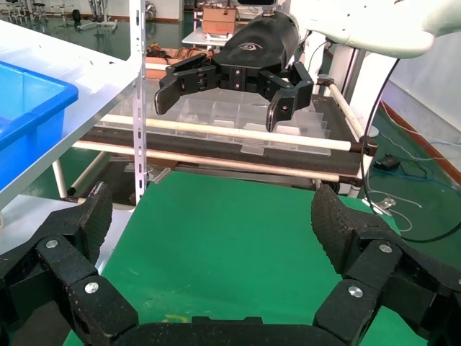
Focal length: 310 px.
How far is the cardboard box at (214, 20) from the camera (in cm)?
287.5
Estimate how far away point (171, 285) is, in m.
0.542
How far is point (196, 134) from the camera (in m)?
1.116
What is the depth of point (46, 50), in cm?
62.4
